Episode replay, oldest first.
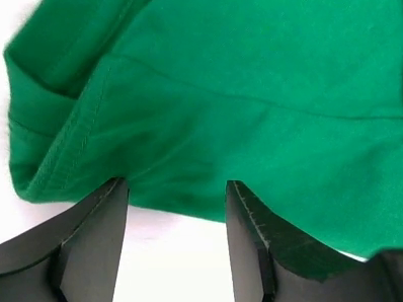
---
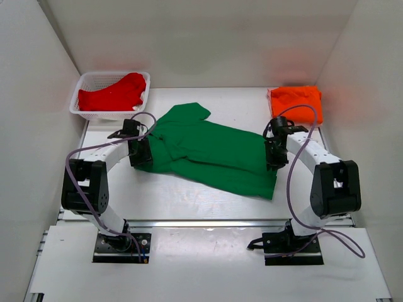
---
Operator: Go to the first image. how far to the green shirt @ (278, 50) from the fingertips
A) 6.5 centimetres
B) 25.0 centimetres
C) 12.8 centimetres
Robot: A)
